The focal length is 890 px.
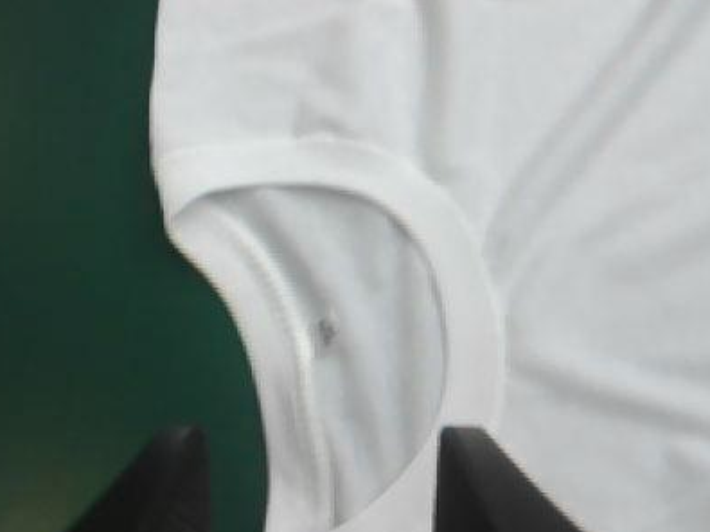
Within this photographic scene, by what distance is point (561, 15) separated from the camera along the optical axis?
0.375 m

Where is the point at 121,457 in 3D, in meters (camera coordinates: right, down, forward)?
(-0.091, 0.074, 0.344)

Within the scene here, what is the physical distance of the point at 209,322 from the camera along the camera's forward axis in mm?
354

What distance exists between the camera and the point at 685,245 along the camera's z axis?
0.350 m

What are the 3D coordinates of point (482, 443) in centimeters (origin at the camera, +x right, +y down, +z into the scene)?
(1.6, 2.2, 11.1)

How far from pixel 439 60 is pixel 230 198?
0.103m

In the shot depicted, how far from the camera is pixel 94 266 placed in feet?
1.181

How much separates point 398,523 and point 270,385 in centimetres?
7.1

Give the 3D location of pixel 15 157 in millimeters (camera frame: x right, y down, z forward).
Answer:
(-144, -46, 373)

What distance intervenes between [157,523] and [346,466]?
0.255 metres

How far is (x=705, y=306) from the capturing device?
1.130 feet

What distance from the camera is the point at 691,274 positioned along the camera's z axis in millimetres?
348

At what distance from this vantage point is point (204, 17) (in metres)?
0.384

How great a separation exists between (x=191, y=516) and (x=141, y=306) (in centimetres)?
26.0

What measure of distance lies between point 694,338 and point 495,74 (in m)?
0.130

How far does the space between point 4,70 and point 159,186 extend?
0.090 metres

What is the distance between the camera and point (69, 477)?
0.342 m

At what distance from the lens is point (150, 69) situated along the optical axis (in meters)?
0.380
